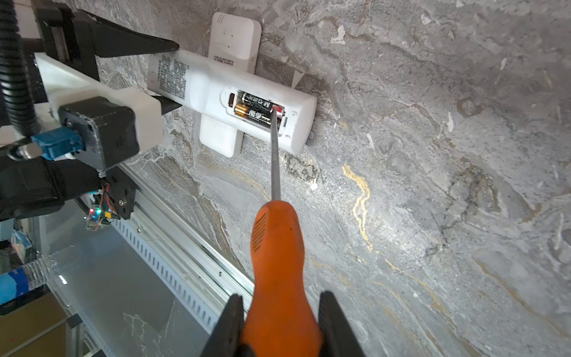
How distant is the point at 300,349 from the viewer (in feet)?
0.226

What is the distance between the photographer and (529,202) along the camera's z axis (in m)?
0.172

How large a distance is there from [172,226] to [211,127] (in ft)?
0.586

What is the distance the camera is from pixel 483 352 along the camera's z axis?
0.209 meters

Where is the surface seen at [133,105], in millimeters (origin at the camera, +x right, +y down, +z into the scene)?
(-92, -41, 149)

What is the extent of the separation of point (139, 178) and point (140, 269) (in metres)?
0.163

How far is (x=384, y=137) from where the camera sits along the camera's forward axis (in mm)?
205

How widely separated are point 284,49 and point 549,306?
0.262 m

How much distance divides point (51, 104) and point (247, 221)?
0.202 metres

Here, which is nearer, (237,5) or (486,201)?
(486,201)

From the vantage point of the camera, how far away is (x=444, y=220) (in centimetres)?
19.9

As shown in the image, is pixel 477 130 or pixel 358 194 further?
pixel 358 194

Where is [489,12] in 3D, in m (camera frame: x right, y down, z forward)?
(0.126, -0.097, 0.157)

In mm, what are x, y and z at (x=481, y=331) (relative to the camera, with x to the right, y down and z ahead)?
(147, 107, 206)

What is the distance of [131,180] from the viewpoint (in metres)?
0.405

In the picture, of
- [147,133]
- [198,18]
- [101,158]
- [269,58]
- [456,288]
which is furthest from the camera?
[198,18]

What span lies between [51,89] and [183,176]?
0.637 feet

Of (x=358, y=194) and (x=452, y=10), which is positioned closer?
(x=452, y=10)

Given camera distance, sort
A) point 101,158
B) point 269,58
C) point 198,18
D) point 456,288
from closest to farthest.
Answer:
point 101,158, point 456,288, point 269,58, point 198,18

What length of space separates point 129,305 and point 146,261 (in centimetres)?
14.2

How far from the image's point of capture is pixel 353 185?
0.227 m

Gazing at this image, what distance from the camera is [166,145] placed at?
344mm

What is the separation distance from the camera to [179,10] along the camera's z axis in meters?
0.278
